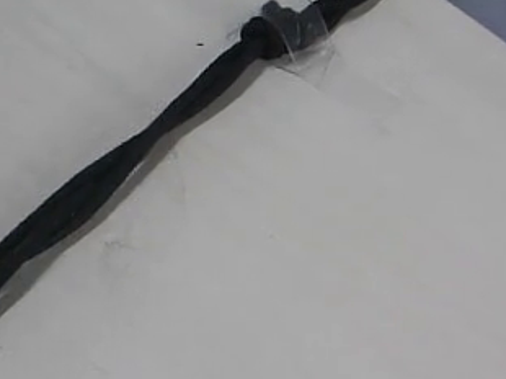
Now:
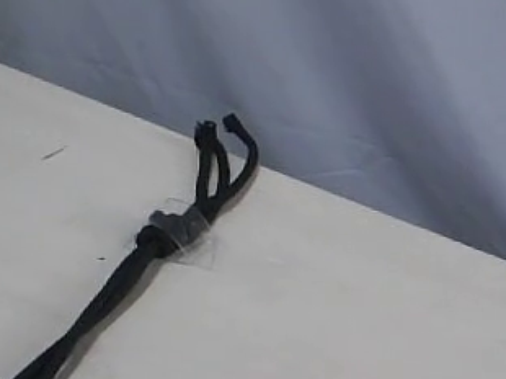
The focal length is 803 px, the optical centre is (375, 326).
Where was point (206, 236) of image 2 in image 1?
[322, 44]
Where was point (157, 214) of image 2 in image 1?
[271, 5]
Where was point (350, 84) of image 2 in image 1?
out of view
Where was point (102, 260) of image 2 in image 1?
[200, 46]
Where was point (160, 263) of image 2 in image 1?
[263, 66]
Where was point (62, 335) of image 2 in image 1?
[141, 130]
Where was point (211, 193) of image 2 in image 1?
out of view
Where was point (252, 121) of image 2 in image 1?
out of view
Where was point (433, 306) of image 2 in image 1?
out of view
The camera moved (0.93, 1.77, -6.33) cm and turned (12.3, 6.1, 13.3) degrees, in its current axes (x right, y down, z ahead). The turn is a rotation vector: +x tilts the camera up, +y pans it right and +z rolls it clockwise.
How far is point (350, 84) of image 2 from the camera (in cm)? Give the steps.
In image 1: out of view, so can't triangulate
Estimated depth ~ 93.4 cm
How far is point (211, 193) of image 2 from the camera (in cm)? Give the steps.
In image 1: out of view, so can't triangulate
Estimated depth ~ 58.3 cm
